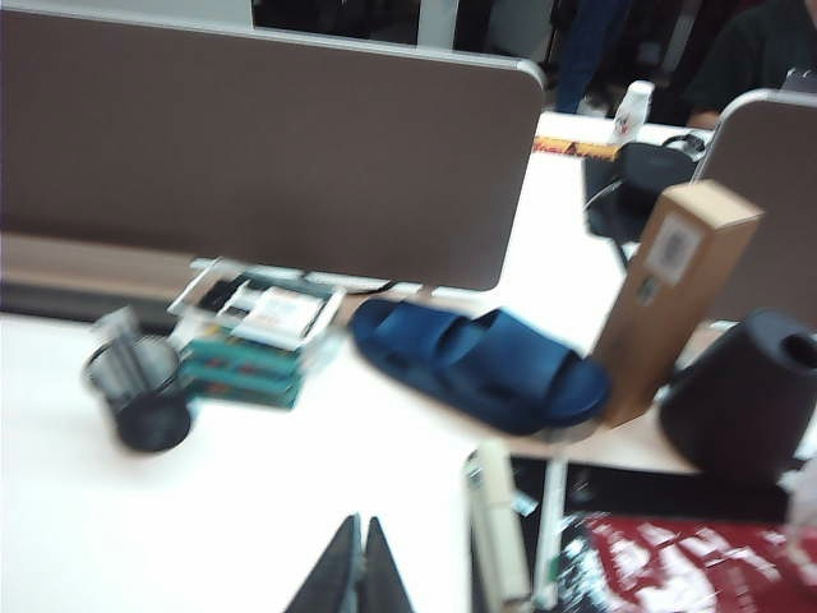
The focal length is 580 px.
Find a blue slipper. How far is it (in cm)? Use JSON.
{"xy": [492, 367], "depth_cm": 63.1}
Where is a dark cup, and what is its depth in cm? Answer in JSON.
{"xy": [148, 408], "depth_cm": 57.5}
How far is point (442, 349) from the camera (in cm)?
67.9
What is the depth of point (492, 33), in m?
3.203
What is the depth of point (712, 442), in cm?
63.8
